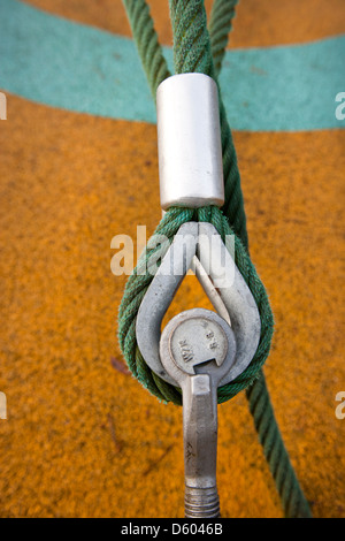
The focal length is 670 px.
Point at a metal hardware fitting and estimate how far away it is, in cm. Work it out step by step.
Location: (200, 349)
Opposite edges: (196, 222), (200, 517)
Apparent size = √((200 − 196)² + (517 − 222)²) = 295 px
Real size ≈ 14.5 cm
Distance from the camera = focal length × real size ÷ apparent size = 670 × 14.5 ÷ 295 = 32.9 cm
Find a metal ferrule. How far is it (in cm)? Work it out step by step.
Location: (190, 142)
Opposite edges: (186, 74), (193, 207)
Apparent size = √((193 − 186)² + (207 − 74)²) = 133 px
Real size ≈ 7.0 cm
Distance from the camera = focal length × real size ÷ apparent size = 670 × 7.0 ÷ 133 = 35.3 cm
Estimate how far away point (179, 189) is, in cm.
34.8
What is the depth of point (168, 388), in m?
0.343
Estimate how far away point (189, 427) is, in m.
0.318
